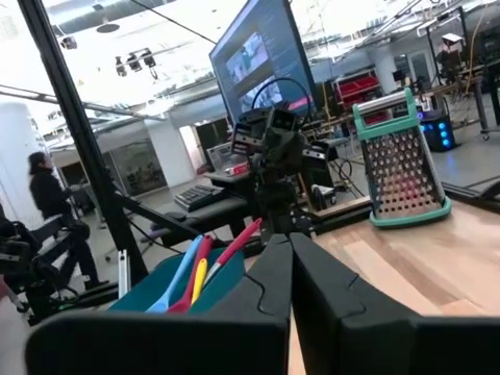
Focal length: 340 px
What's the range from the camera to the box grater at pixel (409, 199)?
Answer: 0.649 metres
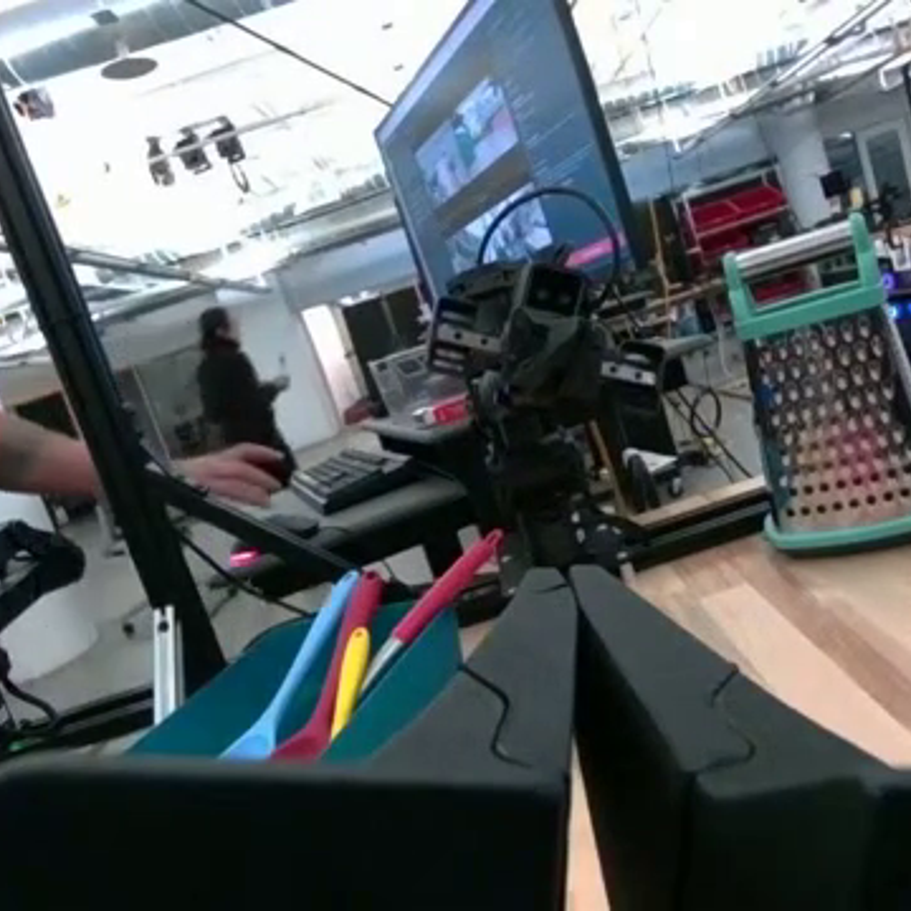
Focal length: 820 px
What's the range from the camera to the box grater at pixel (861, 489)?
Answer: 0.649 metres
